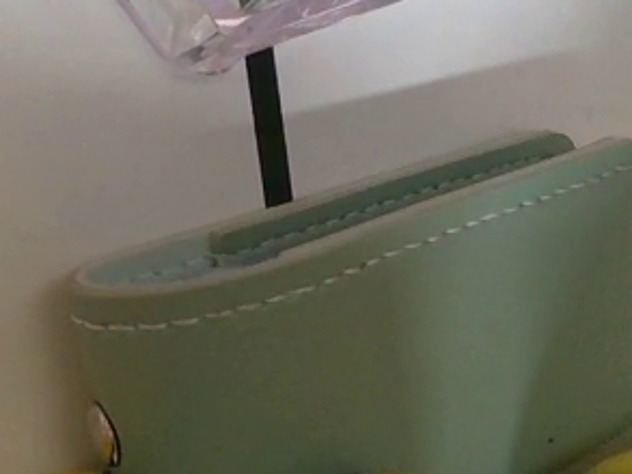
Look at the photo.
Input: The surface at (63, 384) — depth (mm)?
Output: About 88 millimetres
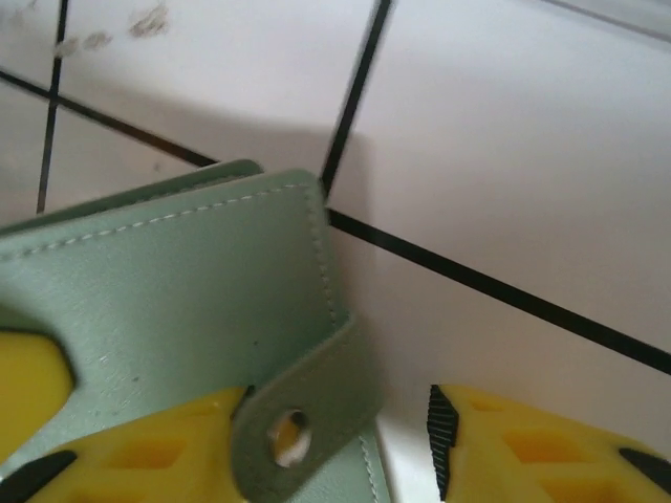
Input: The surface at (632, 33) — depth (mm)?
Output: About 74 millimetres
